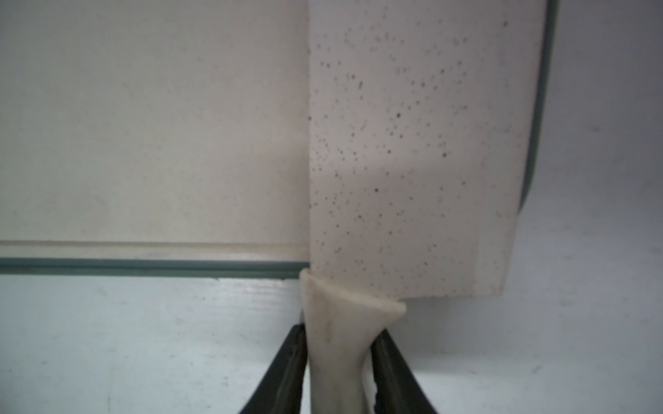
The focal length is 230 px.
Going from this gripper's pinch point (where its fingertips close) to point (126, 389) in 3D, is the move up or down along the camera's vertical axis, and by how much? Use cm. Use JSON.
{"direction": "down", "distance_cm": 3.0}

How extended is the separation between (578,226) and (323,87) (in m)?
0.102

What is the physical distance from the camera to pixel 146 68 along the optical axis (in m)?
0.078

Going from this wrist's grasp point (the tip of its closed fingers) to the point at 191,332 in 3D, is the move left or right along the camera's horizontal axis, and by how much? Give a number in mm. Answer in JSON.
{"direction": "left", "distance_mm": 62}

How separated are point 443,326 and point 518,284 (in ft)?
0.106

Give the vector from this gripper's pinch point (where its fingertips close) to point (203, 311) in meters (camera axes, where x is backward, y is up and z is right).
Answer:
(-0.003, 0.009, -0.055)

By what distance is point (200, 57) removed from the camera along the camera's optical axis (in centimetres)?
7.7

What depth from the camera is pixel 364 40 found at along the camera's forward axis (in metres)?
0.069

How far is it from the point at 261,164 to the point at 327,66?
1.45 inches

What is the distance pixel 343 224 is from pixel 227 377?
0.090m

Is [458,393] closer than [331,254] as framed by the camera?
No

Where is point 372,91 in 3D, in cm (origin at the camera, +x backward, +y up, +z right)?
(-7.1, 3.3, 1.3)

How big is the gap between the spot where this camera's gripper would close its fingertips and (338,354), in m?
0.016

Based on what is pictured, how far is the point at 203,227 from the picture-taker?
89 mm

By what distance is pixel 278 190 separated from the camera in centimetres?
8.4

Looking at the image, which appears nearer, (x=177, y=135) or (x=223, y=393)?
(x=177, y=135)

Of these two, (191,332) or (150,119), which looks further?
(191,332)

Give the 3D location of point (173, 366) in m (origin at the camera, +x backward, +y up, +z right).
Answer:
(-0.106, -0.068, -0.072)

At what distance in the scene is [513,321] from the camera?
0.304 feet

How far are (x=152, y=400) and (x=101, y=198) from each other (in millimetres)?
92

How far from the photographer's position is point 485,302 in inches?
3.62

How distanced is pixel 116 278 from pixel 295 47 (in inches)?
4.33

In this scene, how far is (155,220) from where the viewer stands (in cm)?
8.9

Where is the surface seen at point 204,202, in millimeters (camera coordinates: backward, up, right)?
(-87, 1, -47)

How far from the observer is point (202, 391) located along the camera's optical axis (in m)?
0.108
